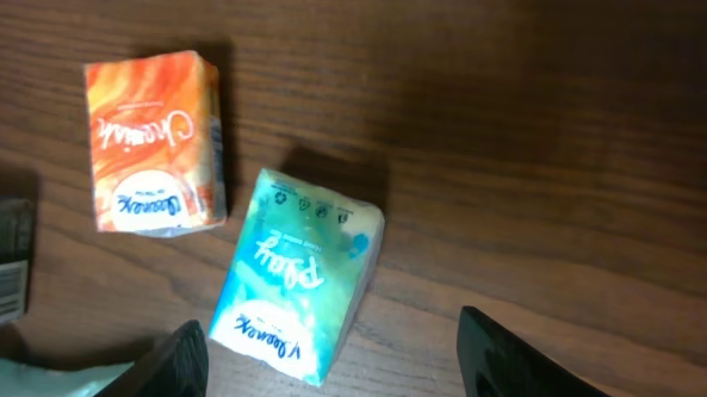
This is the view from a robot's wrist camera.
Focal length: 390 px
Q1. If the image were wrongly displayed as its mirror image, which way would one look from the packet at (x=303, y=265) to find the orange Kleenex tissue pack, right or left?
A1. Right

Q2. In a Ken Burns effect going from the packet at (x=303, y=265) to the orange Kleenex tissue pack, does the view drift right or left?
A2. Left

